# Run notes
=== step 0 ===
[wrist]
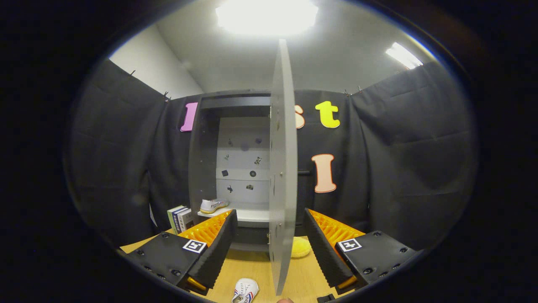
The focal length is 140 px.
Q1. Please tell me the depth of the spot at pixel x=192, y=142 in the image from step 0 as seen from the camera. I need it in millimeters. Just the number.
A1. 356

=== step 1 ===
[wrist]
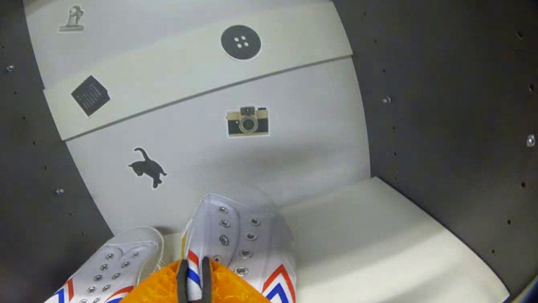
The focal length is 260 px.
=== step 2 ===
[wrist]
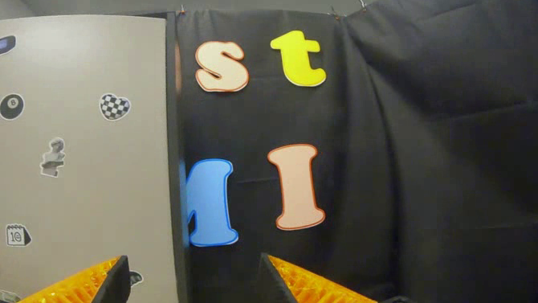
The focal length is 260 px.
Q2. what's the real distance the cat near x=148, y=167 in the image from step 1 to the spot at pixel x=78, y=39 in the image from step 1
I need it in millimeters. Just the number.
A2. 180

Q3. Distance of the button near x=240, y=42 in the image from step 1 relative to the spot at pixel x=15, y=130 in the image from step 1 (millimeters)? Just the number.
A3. 234

